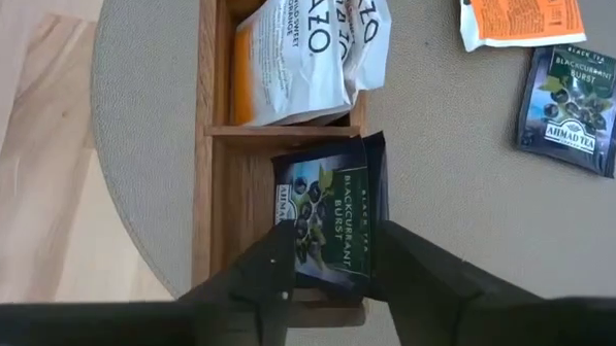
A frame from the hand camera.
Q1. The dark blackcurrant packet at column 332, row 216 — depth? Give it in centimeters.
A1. About 14.4 cm

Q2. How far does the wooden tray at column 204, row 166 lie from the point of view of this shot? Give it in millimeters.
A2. About 150 mm

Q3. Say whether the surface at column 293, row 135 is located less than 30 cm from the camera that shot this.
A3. Yes

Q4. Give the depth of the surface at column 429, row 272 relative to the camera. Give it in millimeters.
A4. About 70 mm

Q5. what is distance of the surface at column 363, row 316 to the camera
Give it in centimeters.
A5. About 13.0 cm

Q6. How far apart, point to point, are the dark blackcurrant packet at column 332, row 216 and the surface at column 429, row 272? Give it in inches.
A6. About 3.0 in

